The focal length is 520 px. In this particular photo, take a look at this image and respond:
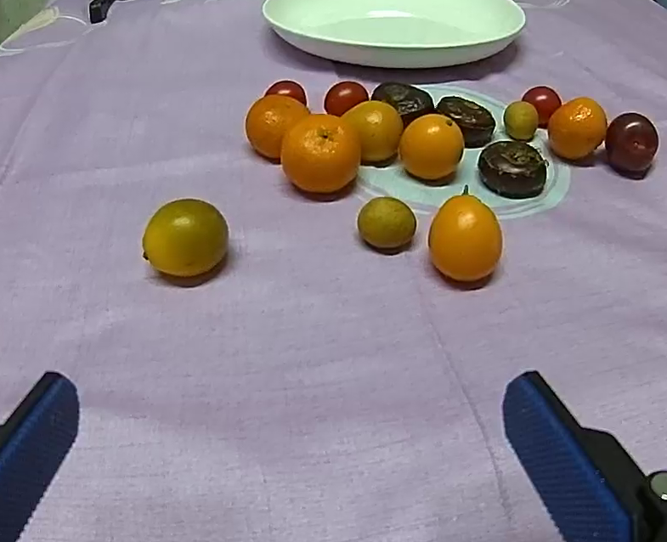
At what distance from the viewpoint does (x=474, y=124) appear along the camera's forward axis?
0.318m

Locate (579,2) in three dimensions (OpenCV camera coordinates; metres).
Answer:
(0.317, -0.326, 0.542)

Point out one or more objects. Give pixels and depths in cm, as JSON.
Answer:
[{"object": "yellow-green citrus", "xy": [187, 237], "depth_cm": 23.3}, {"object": "purple cloth", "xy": [289, 367], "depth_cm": 21.0}, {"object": "dark red plum", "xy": [630, 143], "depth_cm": 28.8}, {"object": "empty white plate", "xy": [395, 48], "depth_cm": 36.6}]

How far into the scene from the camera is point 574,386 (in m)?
0.192

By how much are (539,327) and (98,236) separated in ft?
0.762

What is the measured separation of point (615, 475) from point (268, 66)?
1.382 ft

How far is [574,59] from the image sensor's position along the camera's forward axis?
432mm

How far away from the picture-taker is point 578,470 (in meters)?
0.078

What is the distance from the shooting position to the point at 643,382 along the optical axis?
188 mm

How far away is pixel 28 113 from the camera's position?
37.7 cm

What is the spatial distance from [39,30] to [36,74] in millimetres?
170

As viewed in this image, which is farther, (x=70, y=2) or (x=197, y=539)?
(x=70, y=2)

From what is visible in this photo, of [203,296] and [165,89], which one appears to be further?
[165,89]

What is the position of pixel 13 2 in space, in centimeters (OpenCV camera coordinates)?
(-85.6, -71.2, 107.6)

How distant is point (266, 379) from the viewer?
20.6cm

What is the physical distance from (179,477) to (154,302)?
95mm

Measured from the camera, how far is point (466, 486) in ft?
0.535

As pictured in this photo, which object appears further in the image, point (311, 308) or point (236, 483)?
point (311, 308)
